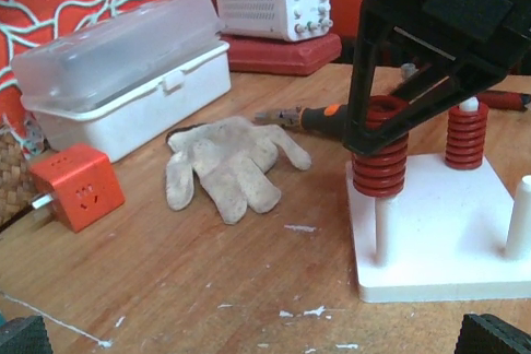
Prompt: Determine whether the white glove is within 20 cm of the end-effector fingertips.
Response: No.

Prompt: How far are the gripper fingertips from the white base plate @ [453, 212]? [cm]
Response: 26.9 cm, roughly.

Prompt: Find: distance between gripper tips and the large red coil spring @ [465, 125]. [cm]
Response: I'd put it at 31.1 cm.

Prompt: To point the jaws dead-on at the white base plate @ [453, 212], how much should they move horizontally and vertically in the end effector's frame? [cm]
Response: To line the gripper up with the white base plate @ [453, 212] in its own frame, it should move 15.0 cm right and 8.3 cm down.

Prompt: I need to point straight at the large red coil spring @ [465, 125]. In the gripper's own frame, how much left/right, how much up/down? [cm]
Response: It's 17.1 cm right and 3.1 cm down in the gripper's frame.

